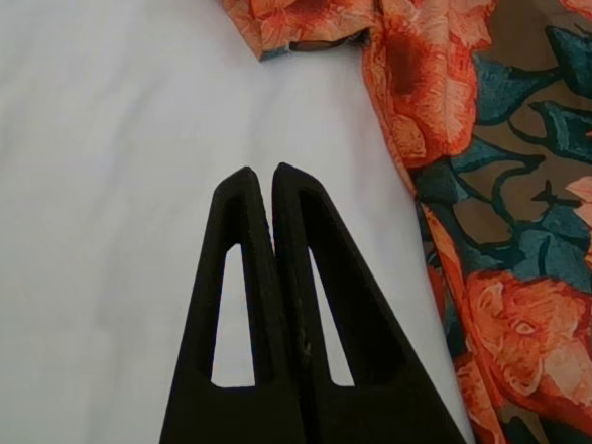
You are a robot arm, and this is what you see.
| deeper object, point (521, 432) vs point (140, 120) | Point (140, 120) |
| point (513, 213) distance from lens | 32.5 centimetres |
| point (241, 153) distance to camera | 33.8 centimetres |
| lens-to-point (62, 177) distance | 32.6 centimetres |
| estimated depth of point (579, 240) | 32.2 centimetres |
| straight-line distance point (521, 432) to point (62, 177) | 24.4 centimetres |
